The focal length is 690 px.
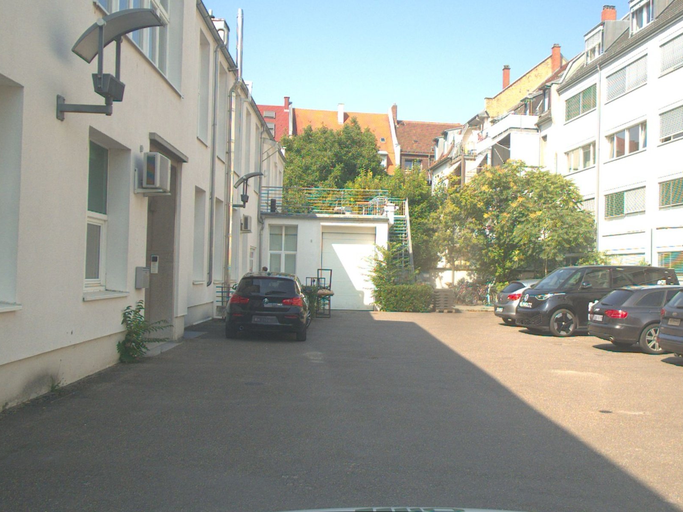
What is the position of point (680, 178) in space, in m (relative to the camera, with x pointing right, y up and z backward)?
(15.98, 3.50, -31.83)

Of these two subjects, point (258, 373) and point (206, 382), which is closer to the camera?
point (206, 382)

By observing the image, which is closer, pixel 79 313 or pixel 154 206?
pixel 79 313

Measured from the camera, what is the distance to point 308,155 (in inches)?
2458

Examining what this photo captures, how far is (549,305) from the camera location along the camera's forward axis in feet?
60.7

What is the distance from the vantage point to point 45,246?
772cm

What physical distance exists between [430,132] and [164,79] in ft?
225

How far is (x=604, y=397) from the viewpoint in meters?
8.95

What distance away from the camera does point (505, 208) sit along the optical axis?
37.4 metres

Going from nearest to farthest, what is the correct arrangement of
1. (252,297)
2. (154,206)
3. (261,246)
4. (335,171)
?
(154,206) → (252,297) → (261,246) → (335,171)

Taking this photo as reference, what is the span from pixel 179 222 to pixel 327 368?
486cm

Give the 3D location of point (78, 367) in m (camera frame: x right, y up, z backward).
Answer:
(-3.27, -1.32, -8.76)

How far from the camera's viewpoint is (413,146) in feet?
248

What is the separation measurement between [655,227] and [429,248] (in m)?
13.7

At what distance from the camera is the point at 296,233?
103ft

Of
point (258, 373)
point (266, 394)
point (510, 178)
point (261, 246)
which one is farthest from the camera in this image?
point (510, 178)

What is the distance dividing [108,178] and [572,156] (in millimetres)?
35511

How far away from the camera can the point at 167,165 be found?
36.5 feet

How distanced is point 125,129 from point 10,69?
3520 mm

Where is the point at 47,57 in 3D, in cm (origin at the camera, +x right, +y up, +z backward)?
(-320, 206, -765)

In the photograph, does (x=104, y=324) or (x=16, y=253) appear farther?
(x=104, y=324)

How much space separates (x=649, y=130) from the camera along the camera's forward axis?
32276 mm

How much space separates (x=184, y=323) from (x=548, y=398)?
8213mm
